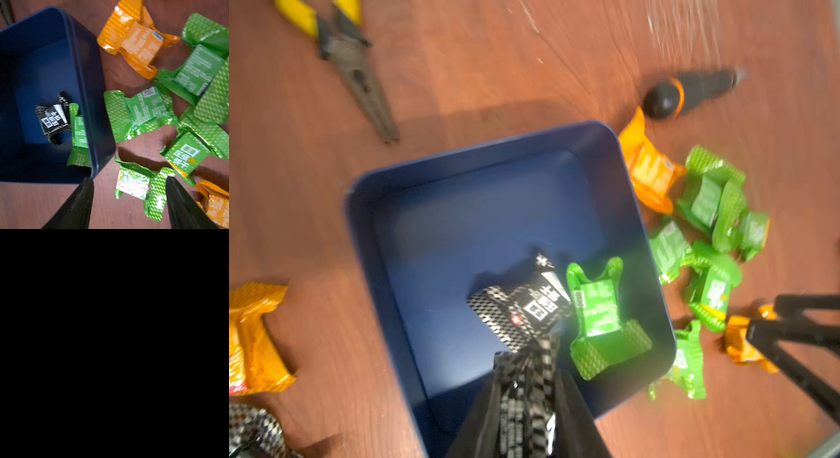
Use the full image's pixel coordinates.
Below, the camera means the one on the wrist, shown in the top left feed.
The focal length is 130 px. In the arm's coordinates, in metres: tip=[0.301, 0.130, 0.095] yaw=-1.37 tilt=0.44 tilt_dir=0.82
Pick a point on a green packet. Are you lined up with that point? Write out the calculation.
Green packet: at (137, 186)
Where the gripper would land: (148, 146)
Gap right in the image ≈ -0.011 m
Gap up in the image ≈ -0.046 m
Image right, in the arm's axes = (cos(yaw), sin(yaw)) = (cos(-1.37), sin(-1.37)) = (0.199, -0.980)
Image up, in the arm's axes = (-sin(yaw), cos(yaw)) = (0.980, 0.199)
Move = gap right × image right + gap up × image up = -0.011 × (0.199, -0.980) + (-0.046) × (0.980, 0.199) = (-0.047, 0.002) m
New position = tip + move = (0.301, 0.130) + (-0.047, 0.002) = (0.254, 0.132) m
Distance to move = √((-0.047)² + 0.002²) = 0.047 m
Lined up (within 0.02 m)? 0.047 ≥ 0.02, so no
